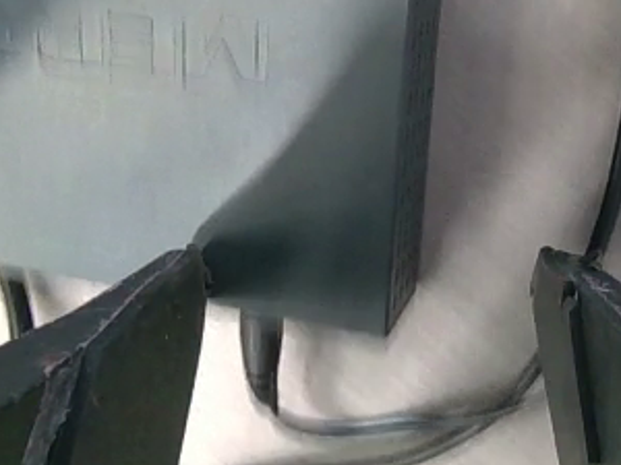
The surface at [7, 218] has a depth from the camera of 169 mm.
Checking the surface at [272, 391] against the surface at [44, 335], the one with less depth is the surface at [44, 335].
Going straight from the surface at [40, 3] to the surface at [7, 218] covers 45 mm.
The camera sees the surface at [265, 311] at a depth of 153 mm.
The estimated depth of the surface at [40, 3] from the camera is 149 mm.
